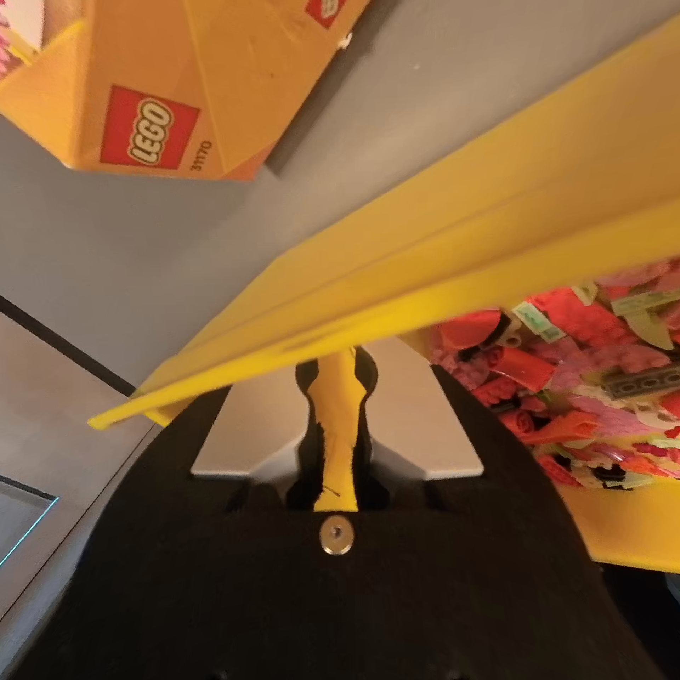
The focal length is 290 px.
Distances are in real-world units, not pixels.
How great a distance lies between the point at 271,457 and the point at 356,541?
2.6cm

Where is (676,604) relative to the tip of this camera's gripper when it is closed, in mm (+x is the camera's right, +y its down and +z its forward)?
(393, 325, 181)

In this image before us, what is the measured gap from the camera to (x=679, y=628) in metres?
0.321

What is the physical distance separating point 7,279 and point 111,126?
28.1cm

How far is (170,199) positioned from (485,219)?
0.524 ft

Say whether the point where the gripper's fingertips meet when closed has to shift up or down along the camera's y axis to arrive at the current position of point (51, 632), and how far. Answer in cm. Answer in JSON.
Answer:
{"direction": "down", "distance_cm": 5.9}

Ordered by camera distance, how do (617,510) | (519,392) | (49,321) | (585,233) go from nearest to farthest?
1. (585,233)
2. (519,392)
3. (617,510)
4. (49,321)

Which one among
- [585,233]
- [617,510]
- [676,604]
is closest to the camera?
[585,233]

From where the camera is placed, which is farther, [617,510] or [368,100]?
[617,510]

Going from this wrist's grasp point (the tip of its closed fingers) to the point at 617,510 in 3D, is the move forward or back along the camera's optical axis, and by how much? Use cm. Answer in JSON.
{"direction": "forward", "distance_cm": 5.0}

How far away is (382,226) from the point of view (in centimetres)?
7.3

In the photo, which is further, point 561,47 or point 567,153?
point 561,47

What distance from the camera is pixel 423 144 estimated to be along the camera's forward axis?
102mm

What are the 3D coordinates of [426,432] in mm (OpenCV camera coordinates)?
(22, 24, 73)

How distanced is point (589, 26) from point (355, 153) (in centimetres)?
6.9

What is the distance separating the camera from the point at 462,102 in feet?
0.300

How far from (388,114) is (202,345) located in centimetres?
9.8

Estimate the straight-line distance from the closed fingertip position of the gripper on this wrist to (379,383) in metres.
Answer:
0.071

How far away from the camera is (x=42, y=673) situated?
39 mm

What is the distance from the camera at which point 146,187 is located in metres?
0.142

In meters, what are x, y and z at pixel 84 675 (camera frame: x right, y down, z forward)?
(-0.033, 0.043, 0.036)

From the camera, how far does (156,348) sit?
25.2cm

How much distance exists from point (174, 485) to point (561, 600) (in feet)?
0.236

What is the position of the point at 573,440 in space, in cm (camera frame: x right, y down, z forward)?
(13.6, 5.9, 16.7)

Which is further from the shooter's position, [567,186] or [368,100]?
[368,100]

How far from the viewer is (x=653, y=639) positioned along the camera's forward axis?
0.322m

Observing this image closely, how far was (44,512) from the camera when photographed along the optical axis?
1.746 metres
